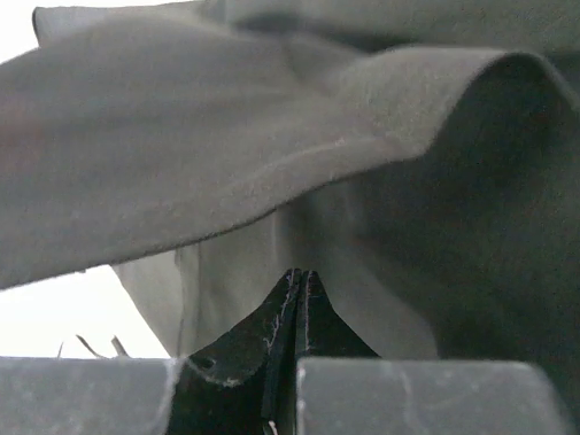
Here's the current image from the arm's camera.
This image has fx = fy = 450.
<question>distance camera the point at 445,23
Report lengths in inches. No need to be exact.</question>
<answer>Approx. 5 in.</answer>
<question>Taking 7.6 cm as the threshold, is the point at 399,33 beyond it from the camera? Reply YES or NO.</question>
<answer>YES.</answer>
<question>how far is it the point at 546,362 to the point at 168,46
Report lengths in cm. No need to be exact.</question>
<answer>Approx. 18 cm.</answer>
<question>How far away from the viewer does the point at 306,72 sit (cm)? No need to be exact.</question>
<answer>Approx. 16 cm.</answer>
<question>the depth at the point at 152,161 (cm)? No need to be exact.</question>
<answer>Approx. 16 cm.</answer>
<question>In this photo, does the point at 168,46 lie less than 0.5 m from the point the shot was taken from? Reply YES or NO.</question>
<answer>YES.</answer>
